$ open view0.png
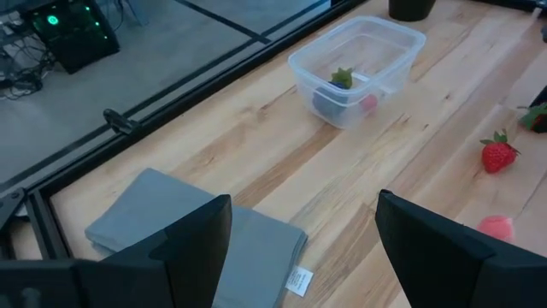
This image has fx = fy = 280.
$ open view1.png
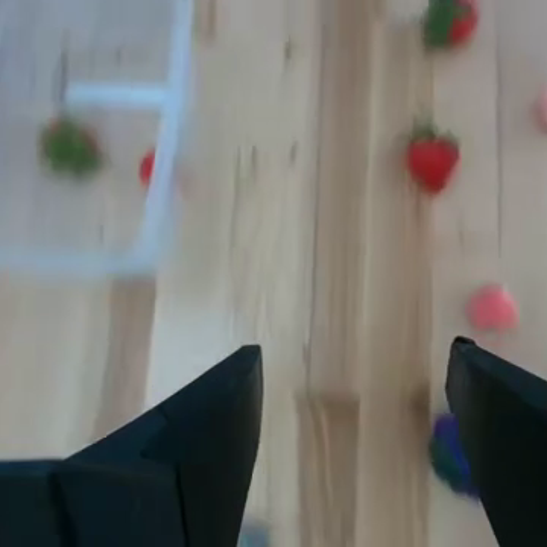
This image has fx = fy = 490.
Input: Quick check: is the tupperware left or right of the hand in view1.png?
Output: left
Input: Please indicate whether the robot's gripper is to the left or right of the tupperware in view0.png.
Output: left
